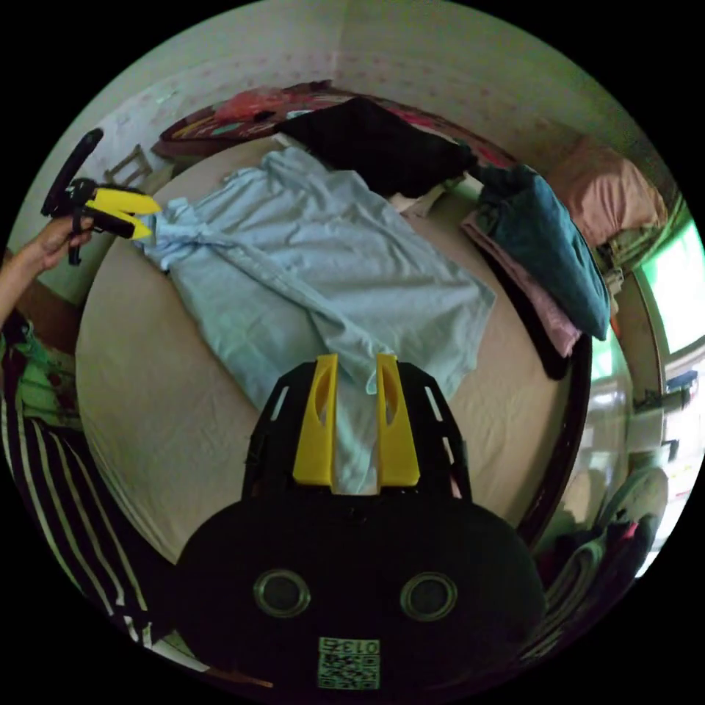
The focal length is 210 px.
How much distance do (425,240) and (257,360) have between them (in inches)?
10.88

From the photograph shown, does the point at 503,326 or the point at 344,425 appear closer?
the point at 344,425

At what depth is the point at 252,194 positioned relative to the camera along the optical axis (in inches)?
9.91

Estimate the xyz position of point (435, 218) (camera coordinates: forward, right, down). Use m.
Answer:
(0.283, 0.133, -0.235)

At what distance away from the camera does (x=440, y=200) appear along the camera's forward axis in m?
0.302

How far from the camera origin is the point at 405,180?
0.769 ft

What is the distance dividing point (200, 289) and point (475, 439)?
1.215 ft

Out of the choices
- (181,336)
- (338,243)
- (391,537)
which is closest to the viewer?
(391,537)

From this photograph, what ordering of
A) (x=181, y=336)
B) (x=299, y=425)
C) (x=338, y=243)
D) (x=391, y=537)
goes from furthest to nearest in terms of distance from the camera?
1. (x=338, y=243)
2. (x=181, y=336)
3. (x=299, y=425)
4. (x=391, y=537)

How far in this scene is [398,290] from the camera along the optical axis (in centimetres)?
23.3

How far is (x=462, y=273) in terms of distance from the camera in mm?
259

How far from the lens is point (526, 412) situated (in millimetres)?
222

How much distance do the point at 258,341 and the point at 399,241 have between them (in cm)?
22.4

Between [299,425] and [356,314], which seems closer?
[299,425]

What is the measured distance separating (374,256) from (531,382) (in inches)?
11.13

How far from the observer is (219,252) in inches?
8.56

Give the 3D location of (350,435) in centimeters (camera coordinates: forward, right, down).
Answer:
(18.7, -0.4, 7.1)

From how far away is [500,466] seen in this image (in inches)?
7.85

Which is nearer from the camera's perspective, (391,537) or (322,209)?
(391,537)

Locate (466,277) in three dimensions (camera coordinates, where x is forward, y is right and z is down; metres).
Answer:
(0.258, 0.160, -0.117)

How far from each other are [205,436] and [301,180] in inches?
15.60

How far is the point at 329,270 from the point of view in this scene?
0.750 feet

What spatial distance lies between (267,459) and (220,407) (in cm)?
15.4
